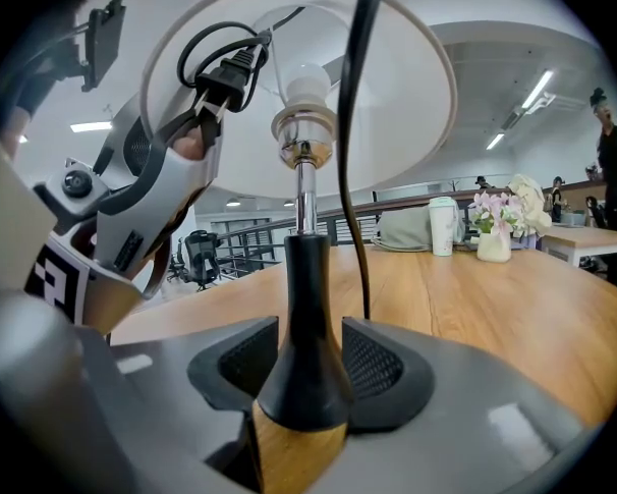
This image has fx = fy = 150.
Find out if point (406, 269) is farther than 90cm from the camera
No.
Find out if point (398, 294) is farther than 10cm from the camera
Yes.
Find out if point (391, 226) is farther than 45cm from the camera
Yes.
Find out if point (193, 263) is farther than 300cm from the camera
No.
